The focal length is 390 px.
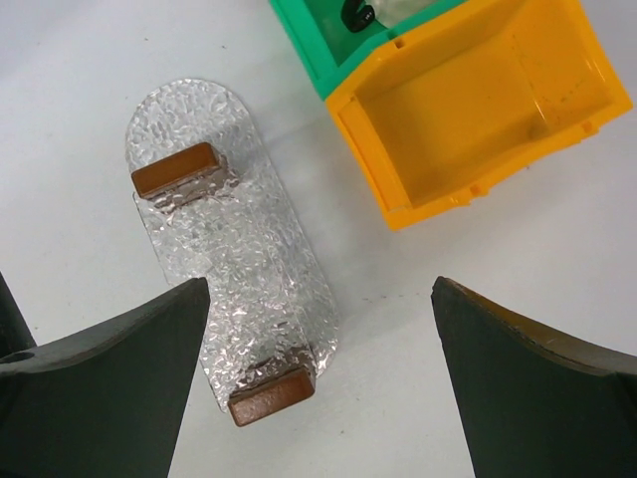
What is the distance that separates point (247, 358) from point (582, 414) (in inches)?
12.20

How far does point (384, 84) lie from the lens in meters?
0.321

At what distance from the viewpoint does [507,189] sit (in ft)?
1.141

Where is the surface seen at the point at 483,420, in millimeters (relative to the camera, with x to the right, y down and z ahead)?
(44, 49, 105)

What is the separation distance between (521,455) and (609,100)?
285mm

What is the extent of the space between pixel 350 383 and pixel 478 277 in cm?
14.8

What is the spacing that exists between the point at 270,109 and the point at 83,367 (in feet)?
1.038

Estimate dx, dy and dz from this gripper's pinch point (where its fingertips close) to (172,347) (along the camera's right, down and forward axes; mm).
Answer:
(-43, 14, -36)

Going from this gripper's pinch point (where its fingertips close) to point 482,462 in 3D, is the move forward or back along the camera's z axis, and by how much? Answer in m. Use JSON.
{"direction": "back", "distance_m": 0.044}

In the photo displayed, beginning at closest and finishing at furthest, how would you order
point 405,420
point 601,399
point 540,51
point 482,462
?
point 601,399 < point 482,462 < point 540,51 < point 405,420

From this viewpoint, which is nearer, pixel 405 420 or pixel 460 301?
pixel 460 301

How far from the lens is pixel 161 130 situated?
35.5 cm

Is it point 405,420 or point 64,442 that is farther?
point 405,420

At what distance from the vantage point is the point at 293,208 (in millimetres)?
351

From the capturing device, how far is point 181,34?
357 millimetres

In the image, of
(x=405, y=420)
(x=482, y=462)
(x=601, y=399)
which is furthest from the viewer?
(x=405, y=420)

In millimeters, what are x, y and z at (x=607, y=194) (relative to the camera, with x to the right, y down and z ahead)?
(256, -42, 346)

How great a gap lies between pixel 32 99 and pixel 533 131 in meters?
0.460

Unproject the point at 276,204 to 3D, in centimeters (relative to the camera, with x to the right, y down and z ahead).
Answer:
(-4.2, -3.3, 35.0)

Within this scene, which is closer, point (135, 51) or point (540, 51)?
point (540, 51)

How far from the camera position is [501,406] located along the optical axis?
0.094m

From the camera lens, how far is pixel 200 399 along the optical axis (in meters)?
0.348

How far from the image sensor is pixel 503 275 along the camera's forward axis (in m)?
0.346

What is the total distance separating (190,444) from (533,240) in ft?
1.177

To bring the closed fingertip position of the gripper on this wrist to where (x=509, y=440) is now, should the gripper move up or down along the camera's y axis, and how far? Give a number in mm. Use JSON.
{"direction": "down", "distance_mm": 30}

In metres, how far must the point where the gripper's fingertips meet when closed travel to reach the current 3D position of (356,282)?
0.202

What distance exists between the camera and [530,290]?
0.345 m
